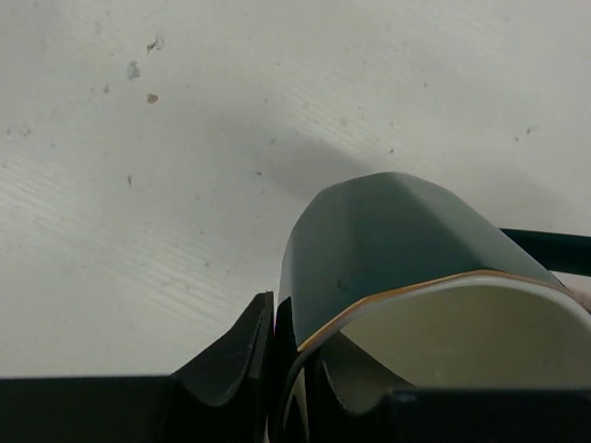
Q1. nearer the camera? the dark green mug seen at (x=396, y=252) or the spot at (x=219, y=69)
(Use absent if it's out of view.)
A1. The dark green mug seen at (x=396, y=252).

